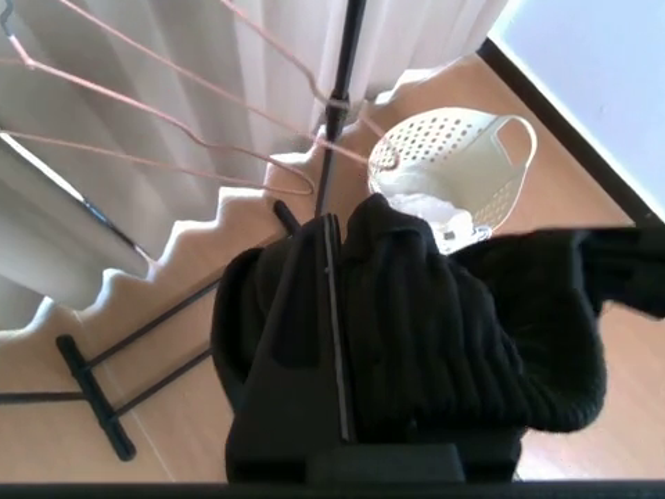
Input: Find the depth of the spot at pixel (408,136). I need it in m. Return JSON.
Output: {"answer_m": 1.339}
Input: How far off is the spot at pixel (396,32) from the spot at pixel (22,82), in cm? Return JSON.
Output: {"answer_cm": 92.1}
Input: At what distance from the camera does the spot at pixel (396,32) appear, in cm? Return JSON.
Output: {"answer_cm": 121.9}
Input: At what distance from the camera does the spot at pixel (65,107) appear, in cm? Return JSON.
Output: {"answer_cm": 71.0}
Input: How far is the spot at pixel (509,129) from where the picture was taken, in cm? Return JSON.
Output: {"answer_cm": 130.8}
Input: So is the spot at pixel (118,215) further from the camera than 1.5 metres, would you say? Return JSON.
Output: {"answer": false}
